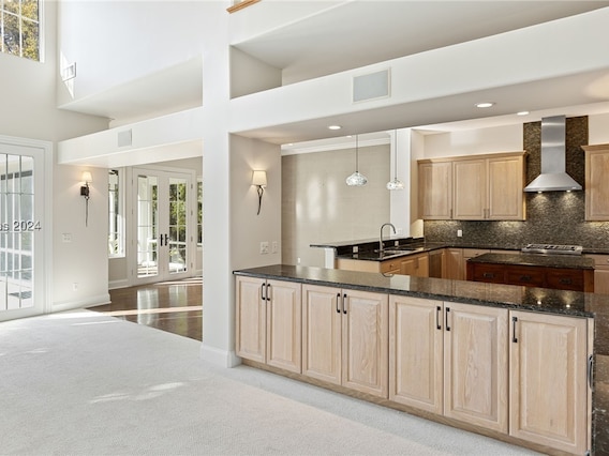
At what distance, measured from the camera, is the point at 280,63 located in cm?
441

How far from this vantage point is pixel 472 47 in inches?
105

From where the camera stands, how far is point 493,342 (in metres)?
2.61

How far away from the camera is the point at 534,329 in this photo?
8.14 feet

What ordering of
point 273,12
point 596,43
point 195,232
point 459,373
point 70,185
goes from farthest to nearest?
point 195,232
point 70,185
point 273,12
point 459,373
point 596,43

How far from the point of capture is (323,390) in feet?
11.4

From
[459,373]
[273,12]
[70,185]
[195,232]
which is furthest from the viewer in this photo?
[195,232]

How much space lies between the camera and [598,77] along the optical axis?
2.40m

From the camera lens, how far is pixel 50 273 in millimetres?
6174

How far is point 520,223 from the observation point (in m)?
7.06

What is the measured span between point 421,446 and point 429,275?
4.28m

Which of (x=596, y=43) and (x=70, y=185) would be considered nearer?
(x=596, y=43)

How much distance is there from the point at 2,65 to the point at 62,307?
11.4 ft

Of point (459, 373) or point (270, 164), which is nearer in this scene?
point (459, 373)

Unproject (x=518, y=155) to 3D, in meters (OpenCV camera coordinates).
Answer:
(3.40, -1.15, 6.79)

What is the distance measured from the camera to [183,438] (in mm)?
2690

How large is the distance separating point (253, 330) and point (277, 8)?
2836 mm

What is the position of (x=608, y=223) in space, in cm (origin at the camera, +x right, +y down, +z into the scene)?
(450, -7, 633)

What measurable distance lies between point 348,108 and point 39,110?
201 inches

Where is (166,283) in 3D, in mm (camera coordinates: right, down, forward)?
(-2858, 1145, 8784)

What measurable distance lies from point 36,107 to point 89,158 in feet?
4.01

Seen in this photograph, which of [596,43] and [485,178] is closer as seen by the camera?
[596,43]

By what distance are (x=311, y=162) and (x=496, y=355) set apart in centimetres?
695
